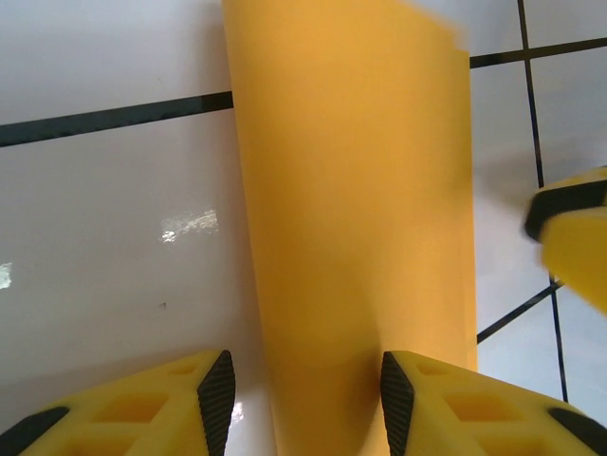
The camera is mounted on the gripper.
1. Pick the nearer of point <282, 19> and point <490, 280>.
Point <282, 19>.
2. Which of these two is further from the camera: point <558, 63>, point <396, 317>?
Point <558, 63>.
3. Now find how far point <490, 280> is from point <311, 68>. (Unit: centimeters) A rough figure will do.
11 centimetres.
